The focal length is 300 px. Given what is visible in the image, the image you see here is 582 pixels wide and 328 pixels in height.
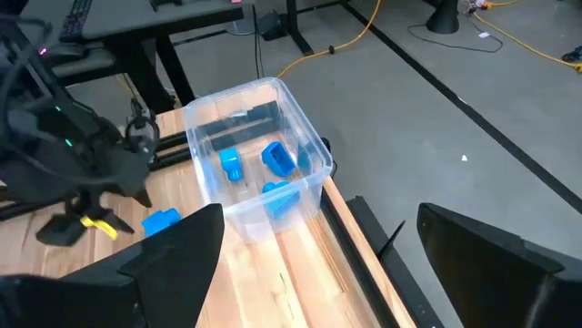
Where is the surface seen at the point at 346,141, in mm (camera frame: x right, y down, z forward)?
(300, -136, 1788)

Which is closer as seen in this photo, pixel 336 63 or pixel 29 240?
pixel 29 240

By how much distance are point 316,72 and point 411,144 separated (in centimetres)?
92.8

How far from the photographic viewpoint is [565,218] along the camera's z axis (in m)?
1.395

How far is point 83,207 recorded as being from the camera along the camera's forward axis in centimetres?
37.8

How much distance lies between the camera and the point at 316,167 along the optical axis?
0.466 m

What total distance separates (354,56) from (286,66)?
0.542 m

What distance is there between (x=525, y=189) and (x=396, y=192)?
66.0cm

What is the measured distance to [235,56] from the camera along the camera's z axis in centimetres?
241.6

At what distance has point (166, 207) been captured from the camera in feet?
1.884

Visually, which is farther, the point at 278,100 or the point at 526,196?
the point at 526,196

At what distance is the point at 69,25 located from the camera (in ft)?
2.868

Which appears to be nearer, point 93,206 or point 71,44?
point 93,206

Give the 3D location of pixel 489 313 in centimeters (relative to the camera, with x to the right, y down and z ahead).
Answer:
(4.8, 3.7, 7.3)

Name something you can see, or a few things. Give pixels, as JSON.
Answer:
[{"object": "clear bins", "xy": [300, 137]}]

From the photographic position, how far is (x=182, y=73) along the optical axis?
1.455 m

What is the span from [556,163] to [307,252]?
1.787 meters

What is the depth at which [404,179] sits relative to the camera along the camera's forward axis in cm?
159.2
